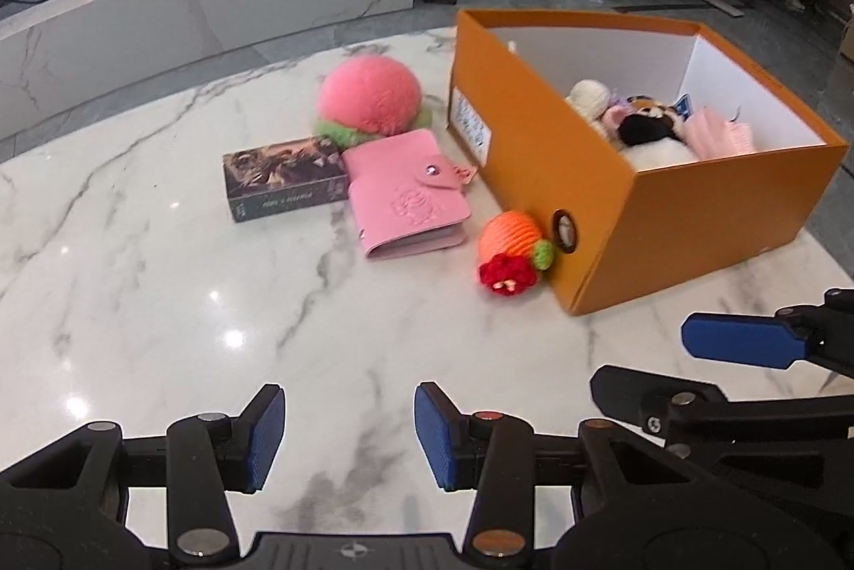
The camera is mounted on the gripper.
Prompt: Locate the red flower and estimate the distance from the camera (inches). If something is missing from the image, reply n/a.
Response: [513, 264], 11.6 inches

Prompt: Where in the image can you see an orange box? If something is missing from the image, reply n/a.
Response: [688, 223]

